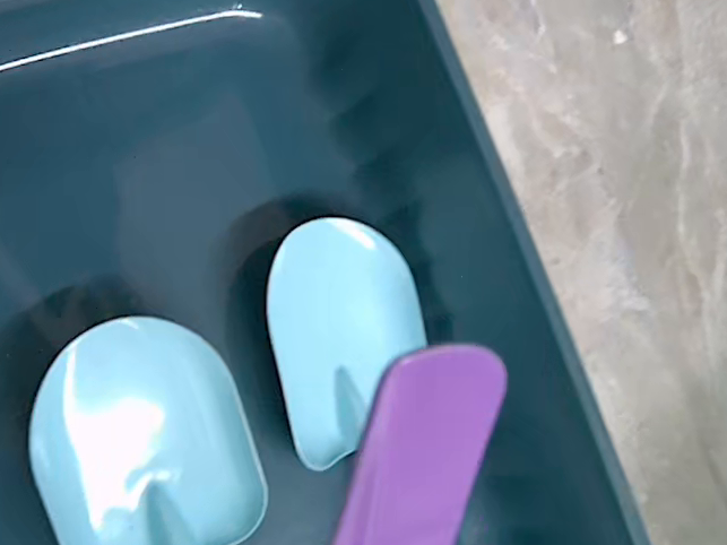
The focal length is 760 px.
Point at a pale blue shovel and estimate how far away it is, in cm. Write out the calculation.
Location: (145, 460)
Opposite edges: (48, 515), (255, 449)
Size in pixels = sqrt((255 - 48)^2 + (515 - 449)^2) = 217 px
Real size: about 7.2 cm
Depth = focal length * real size / size in pixels = 760 * 7.2 / 217 = 25.2 cm
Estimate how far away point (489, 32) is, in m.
0.37
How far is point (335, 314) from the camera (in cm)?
29.6
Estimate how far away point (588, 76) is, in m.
0.39
